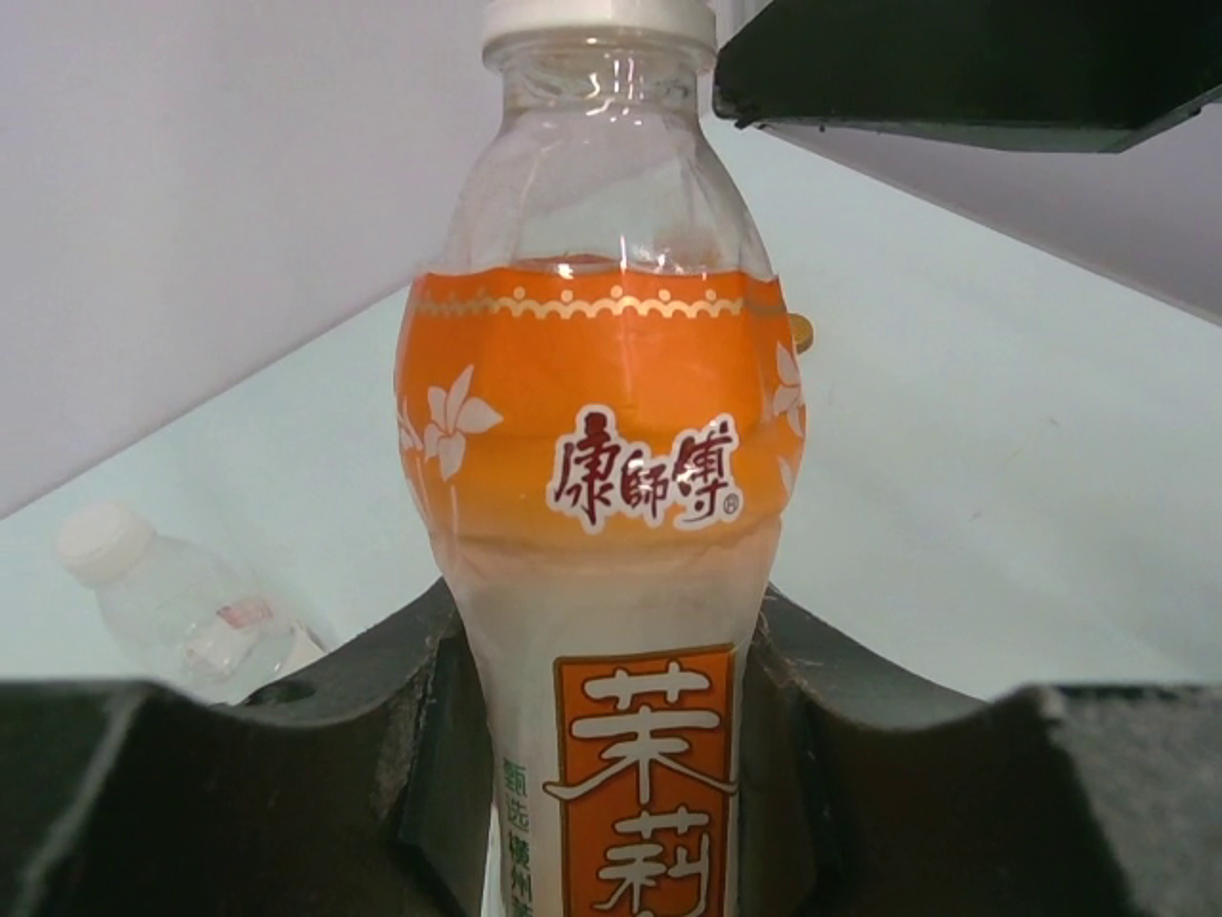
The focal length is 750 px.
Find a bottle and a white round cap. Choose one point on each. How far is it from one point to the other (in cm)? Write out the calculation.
Bottle: pixel (600, 386), depth ≈ 8.2 cm
White round cap: pixel (104, 539), depth ≈ 29.9 cm
Gap across the image ≈ 21.0 cm
Depth gap = 29.9 - 8.2 = 21.7 cm
Distance = √(gap across the image² + depth gap²) = √(21.0² + 21.7²) = 30.2 cm
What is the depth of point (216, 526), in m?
0.587
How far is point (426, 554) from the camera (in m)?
0.539
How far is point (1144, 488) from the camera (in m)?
0.485
